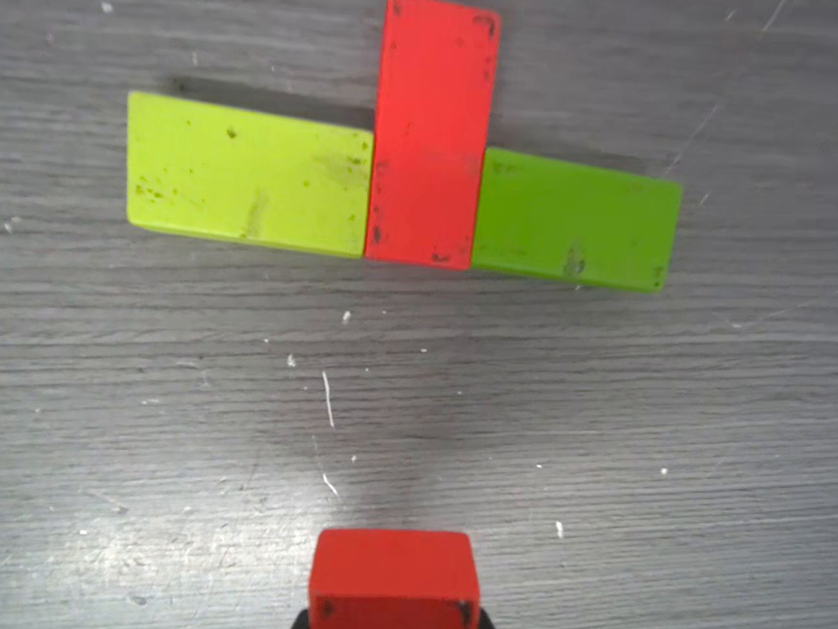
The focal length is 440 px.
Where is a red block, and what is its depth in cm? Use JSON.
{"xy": [440, 49], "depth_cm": 11.1}
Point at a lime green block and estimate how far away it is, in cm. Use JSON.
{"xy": [570, 223], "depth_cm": 12.3}
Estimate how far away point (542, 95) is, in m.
0.129
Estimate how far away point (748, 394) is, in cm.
15.2
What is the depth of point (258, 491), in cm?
13.9
